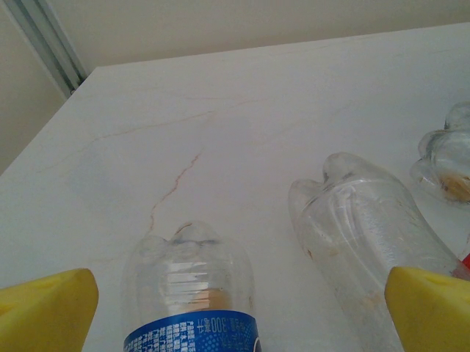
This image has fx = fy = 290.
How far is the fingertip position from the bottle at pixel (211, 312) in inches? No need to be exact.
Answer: ~1 inch
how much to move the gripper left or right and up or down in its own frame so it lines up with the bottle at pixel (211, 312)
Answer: left: 1.1 cm / down: 2.3 cm
